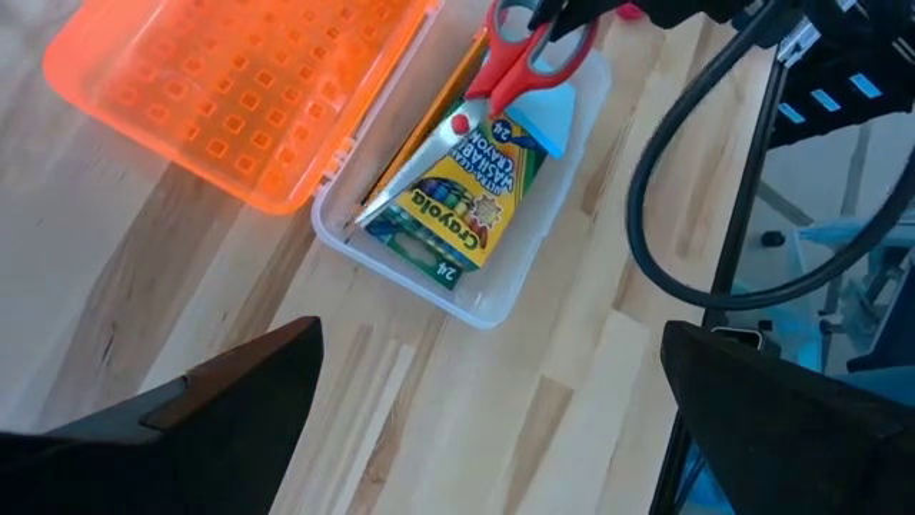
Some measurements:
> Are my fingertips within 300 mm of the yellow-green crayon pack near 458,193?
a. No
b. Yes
b.
